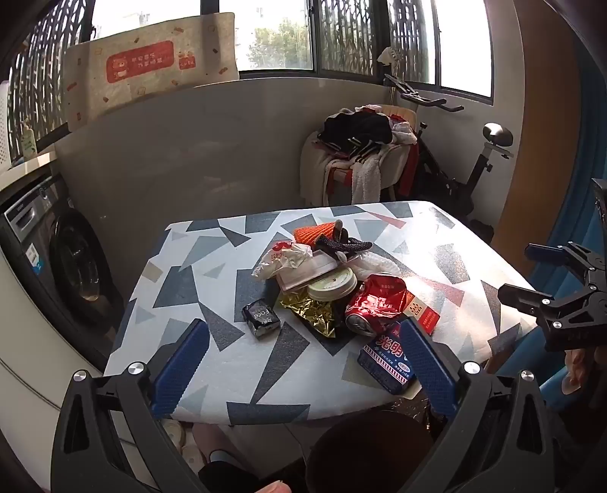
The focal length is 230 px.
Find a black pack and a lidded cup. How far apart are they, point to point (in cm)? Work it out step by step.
Black pack: pixel (261, 317), depth ≈ 38.0 cm
Lidded cup: pixel (332, 284), depth ≈ 38.0 cm
Difference across the image ≈ 13.1 cm
Depth difference = 38.0 - 38.0 = 0.0 cm
Total distance = √(difference across the image² + depth difference²) = √(13.1² + 0.0²) = 13.1 cm
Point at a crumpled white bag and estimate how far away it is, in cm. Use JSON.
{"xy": [285, 258], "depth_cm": 42.5}
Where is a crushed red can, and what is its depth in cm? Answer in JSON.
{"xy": [375, 303], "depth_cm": 33.9}
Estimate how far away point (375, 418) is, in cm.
37.7
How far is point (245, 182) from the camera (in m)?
1.301
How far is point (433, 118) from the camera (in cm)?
133.6
